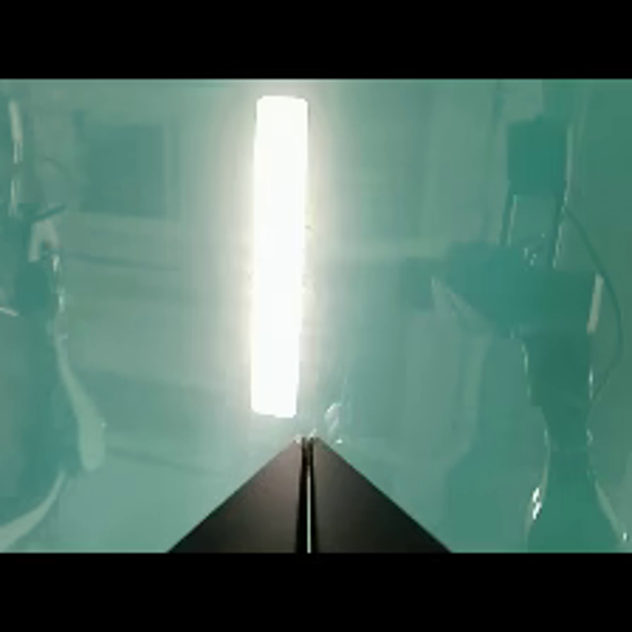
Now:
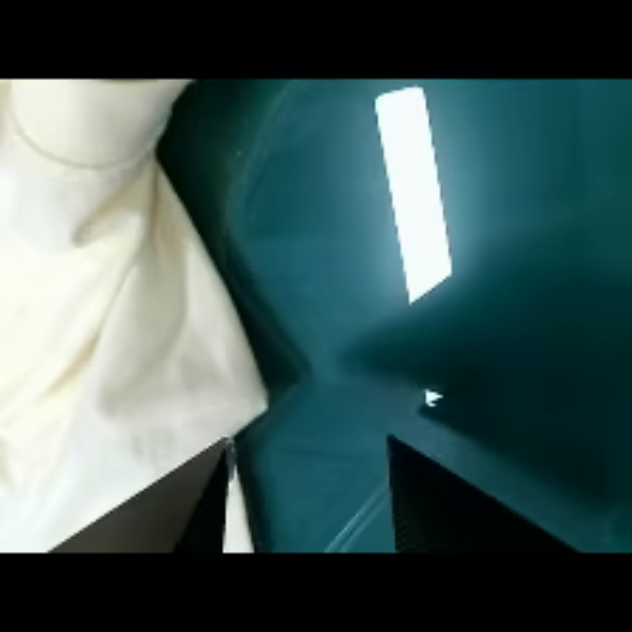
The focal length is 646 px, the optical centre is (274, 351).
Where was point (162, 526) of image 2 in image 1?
on the gripper
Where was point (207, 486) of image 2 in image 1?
on the gripper
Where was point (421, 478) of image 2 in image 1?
on the gripper
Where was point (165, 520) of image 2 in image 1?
on the gripper
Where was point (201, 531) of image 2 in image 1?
on the gripper
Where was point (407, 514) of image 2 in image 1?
on the gripper
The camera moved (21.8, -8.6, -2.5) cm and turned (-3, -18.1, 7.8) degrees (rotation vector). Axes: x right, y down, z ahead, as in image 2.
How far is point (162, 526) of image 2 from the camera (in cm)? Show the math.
In image 1: it moves with the camera, so can't triangulate
Depth by eye ≈ 13.8 cm
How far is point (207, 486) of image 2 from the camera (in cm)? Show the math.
In image 1: it moves with the camera, so can't triangulate
Depth by eye ≈ 16.7 cm
